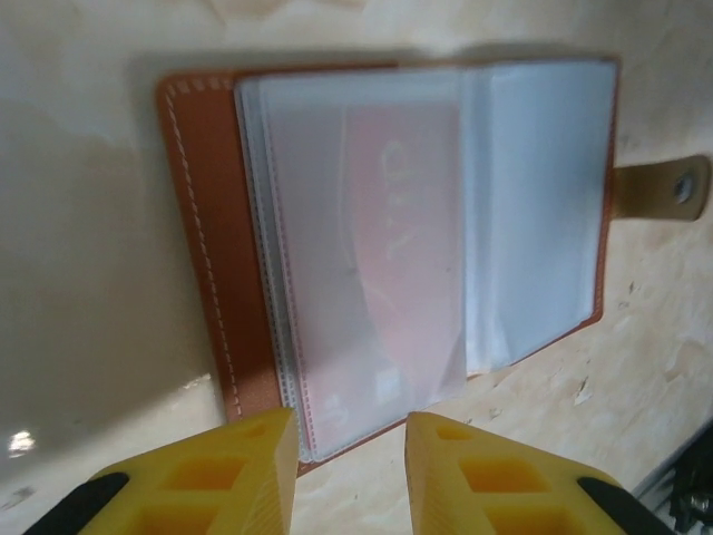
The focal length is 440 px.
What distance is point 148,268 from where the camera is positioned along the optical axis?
9.5cm

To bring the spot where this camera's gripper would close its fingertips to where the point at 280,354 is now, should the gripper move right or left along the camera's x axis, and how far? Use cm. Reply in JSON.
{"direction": "left", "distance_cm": 1.8}

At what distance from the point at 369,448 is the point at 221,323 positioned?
0.240 ft

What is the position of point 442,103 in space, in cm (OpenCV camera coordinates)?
(2.4, -4.3, 11.3)

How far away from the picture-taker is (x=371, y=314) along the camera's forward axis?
11.7 cm

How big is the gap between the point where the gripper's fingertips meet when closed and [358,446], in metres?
0.050

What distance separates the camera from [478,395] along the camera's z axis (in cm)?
16.6

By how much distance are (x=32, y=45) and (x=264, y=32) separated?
0.044 m

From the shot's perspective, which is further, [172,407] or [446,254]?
[446,254]

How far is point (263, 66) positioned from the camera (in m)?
0.098

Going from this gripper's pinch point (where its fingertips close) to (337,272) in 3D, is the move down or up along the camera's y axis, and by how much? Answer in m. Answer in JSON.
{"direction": "up", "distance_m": 0.034}

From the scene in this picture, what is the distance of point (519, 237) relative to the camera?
14.1 centimetres

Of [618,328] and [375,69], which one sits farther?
[618,328]

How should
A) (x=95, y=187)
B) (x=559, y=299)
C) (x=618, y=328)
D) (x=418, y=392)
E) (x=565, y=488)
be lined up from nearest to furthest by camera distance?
1. (x=565, y=488)
2. (x=95, y=187)
3. (x=418, y=392)
4. (x=559, y=299)
5. (x=618, y=328)

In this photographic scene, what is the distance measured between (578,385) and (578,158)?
0.112 metres

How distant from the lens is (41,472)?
0.093 meters

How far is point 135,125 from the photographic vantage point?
8.7 centimetres

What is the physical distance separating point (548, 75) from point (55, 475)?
0.167m

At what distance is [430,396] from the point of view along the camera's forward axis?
136 millimetres

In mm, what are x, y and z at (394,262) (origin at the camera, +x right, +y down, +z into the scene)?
(12, -2, 116)

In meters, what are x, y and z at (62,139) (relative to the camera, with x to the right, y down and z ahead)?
(-0.054, -0.025, 0.082)

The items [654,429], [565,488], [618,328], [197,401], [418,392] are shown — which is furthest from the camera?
[654,429]

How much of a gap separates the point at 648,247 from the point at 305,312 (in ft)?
0.618

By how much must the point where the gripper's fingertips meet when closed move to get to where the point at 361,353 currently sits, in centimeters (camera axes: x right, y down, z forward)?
(0.3, -1.2, 2.5)

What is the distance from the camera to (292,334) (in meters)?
0.106

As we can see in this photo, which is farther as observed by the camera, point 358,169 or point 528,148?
point 528,148

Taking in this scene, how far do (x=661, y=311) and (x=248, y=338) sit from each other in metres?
0.232
